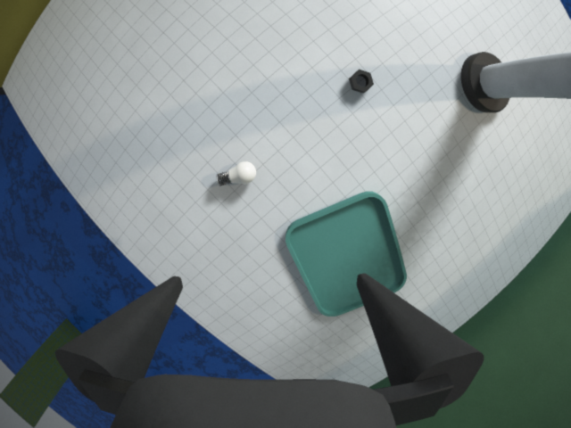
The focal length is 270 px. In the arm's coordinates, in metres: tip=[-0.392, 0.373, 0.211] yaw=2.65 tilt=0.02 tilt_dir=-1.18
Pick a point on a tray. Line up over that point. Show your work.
Tray: at (346, 251)
Where the gripper would land: (279, 190)
Offset right in the picture ≈ 0.091 m
Offset up in the picture ≈ -0.089 m
Picture right, in the arm's axes = (cos(yaw), sin(yaw)) = (cos(2.65), sin(2.65)) = (-0.882, 0.472)
Picture up, in the arm's axes = (-sin(yaw), cos(yaw)) = (-0.472, -0.882)
Move = offset right × picture right + offset up × picture up = 0.091 × (-0.882, 0.472) + (-0.089) × (-0.472, -0.882) = (-0.038, 0.121) m
Target = tip + move = (-0.392, 0.373) + (-0.038, 0.121) = (-0.430, 0.494) m
Distance to move = √((-0.038)² + 0.121²) = 0.127 m
Lined up already (within 0.02 m)? 0.127 ≥ 0.02, so no
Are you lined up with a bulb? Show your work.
Bulb: at (237, 174)
Where the gripper would land: (279, 190)
Offset right in the picture ≈ -0.047 m
Offset up in the picture ≈ 0.027 m
Picture right, in the arm's axes = (cos(yaw), sin(yaw)) = (cos(2.65), sin(2.65)) = (-0.882, 0.472)
Picture up, in the arm's axes = (-sin(yaw), cos(yaw)) = (-0.472, -0.882)
Move = offset right × picture right + offset up × picture up = -0.047 × (-0.882, 0.472) + 0.027 × (-0.472, -0.882) = (0.029, -0.046) m
Target = tip + move = (-0.392, 0.373) + (0.029, -0.046) = (-0.363, 0.327) m
Distance to move = √(0.029² + (-0.046)²) = 0.054 m
Lined up (within 0.02 m)? 0.054 ≥ 0.02, so no
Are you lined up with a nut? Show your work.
Nut: at (368, 81)
Where the gripper would land: (279, 190)
Offset right in the picture ≈ 0.111 m
Offset up in the picture ≈ 0.138 m
Picture right, in the arm's axes = (cos(yaw), sin(yaw)) = (cos(2.65), sin(2.65)) = (-0.882, 0.472)
Picture up, in the arm's axes = (-sin(yaw), cos(yaw)) = (-0.472, -0.882)
Move = offset right × picture right + offset up × picture up = 0.111 × (-0.882, 0.472) + 0.138 × (-0.472, -0.882) = (-0.163, -0.069) m
Target = tip + move = (-0.392, 0.373) + (-0.163, -0.069) = (-0.555, 0.304) m
Distance to move = √((-0.163)² + (-0.069)²) = 0.177 m
Lined up (within 0.02 m)? 0.177 ≥ 0.02, so no
